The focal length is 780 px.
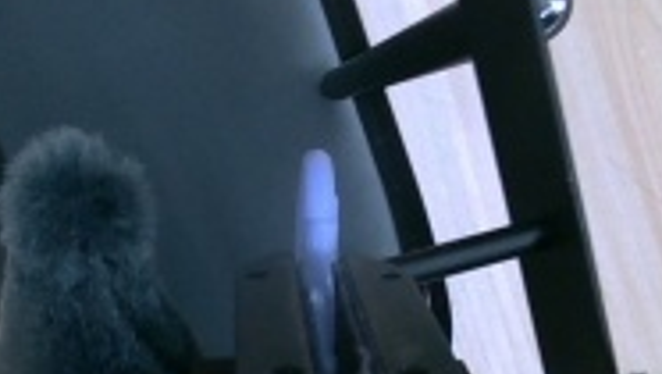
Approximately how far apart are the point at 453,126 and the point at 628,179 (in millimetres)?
74

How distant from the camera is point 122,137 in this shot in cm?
28.6

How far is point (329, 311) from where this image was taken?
0.103 m

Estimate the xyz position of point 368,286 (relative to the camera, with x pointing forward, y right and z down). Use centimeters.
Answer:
(9.7, 0.4, 1.3)

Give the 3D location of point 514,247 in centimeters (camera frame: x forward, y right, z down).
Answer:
(11.5, 2.6, 0.9)

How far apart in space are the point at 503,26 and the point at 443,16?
42 mm

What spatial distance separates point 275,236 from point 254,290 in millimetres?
198

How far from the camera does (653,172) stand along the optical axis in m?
0.322

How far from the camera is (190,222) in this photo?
11.49 inches

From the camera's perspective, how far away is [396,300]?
9.3 cm

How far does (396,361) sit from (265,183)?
21.9cm

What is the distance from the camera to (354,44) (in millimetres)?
293

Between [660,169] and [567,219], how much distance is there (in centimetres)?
23.3

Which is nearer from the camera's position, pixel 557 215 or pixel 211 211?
pixel 557 215

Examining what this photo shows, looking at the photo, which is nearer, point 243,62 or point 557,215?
point 557,215

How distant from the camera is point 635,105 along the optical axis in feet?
1.046

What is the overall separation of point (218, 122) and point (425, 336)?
216mm

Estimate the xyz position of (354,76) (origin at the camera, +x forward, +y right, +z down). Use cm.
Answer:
(24.4, 0.6, -3.3)

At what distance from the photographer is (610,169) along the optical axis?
1.047 feet

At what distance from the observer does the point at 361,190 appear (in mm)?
299
